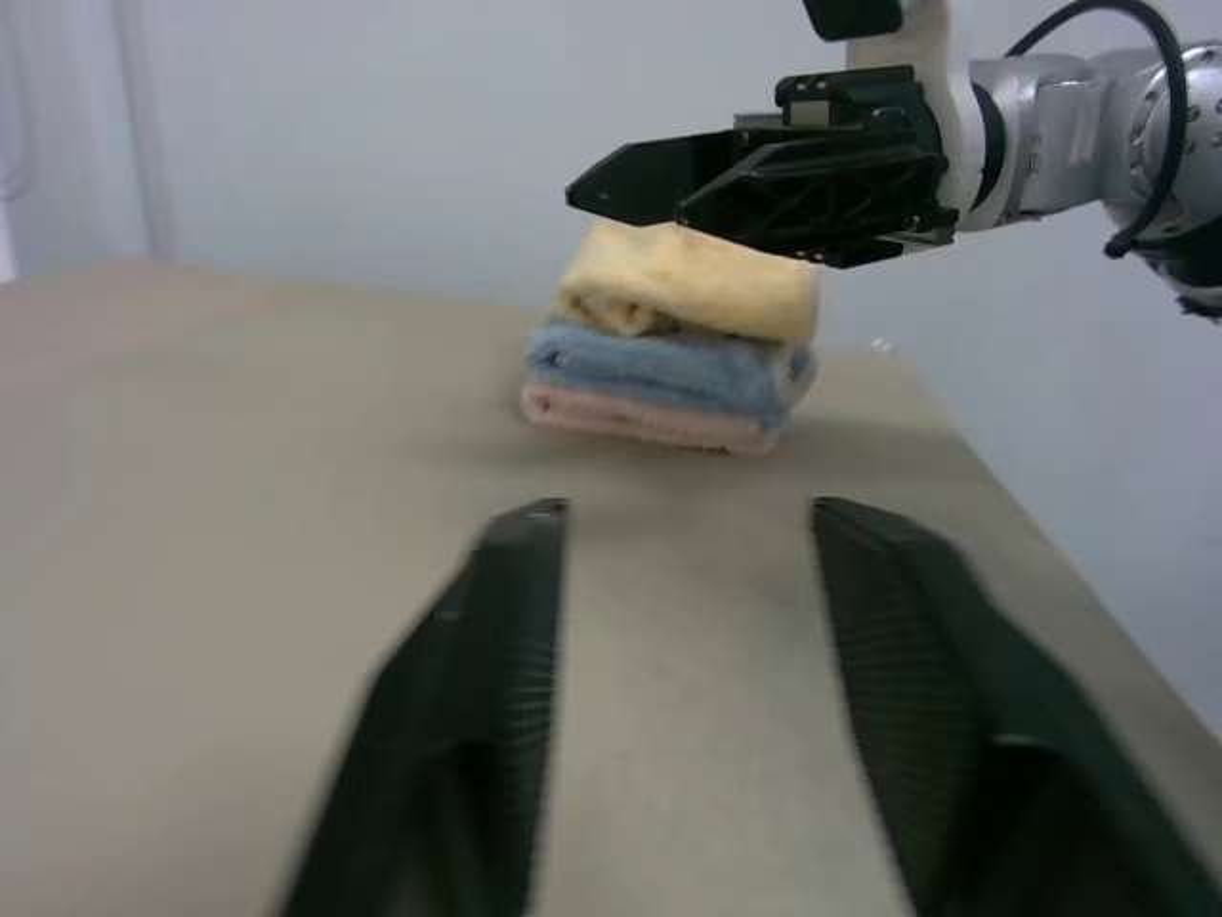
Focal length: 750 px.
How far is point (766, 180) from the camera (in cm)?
22.6
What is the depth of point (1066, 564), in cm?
34.8
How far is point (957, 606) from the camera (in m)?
0.070
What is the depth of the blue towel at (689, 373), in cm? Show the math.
True span ≈ 15.4 cm
Opposite edges: (527, 351), (805, 390)
Apparent span = √((805 - 527)² + (390 - 351)²) = 281 px
Distance from the camera = focal length × true span / apparent span = 750 × 15.4 / 281 = 41.1 cm
